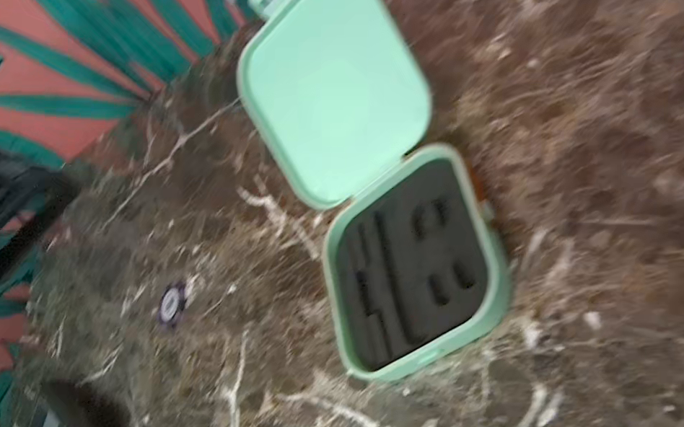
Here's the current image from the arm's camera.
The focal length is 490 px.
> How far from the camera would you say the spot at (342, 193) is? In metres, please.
0.317 m
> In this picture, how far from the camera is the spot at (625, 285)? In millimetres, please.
200 mm
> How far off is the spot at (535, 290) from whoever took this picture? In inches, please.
9.1 in
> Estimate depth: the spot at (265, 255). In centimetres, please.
39.5 cm
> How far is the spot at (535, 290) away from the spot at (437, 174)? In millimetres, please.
85 mm
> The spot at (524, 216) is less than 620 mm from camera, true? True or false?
true
